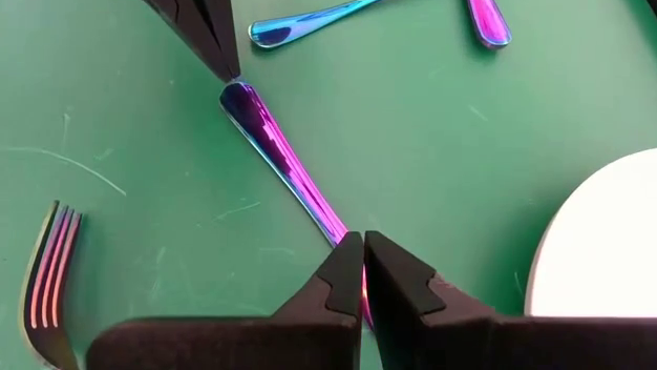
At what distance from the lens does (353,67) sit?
7.49 inches

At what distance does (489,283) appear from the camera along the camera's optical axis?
161 millimetres

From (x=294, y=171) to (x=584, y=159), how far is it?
16.1cm

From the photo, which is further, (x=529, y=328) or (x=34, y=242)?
(x=34, y=242)

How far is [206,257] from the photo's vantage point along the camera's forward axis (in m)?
0.151

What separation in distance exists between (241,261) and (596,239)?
0.168 m

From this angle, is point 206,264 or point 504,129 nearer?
point 206,264

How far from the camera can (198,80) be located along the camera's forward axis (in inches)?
7.00

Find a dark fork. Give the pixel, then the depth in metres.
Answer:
[49, 273], 0.141 metres

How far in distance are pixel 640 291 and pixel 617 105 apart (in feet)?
0.360

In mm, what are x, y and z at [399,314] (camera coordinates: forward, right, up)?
(68, 14, -26)

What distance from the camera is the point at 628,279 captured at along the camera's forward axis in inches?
6.36

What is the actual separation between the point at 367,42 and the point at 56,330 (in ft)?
0.666

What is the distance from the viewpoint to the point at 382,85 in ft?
0.619

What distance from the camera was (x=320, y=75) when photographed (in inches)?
7.34

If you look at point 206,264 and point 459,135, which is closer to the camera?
point 206,264

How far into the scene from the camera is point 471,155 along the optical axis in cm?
18.1

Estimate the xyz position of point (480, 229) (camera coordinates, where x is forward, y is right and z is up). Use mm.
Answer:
(169, 76, -22)
